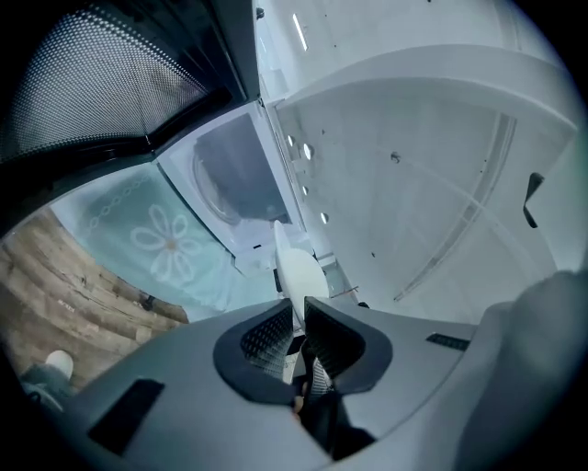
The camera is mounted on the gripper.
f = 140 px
Looking through the camera, point [168, 248] is about 20.7 cm away.
The camera sees point [246, 277] at a depth of 47.3 cm.
The actual distance between point [168, 248] and point [217, 243] is close to 17.1 cm.
Along the optical axis, point [189, 190] is offset behind point [217, 119] by 7.3 cm.
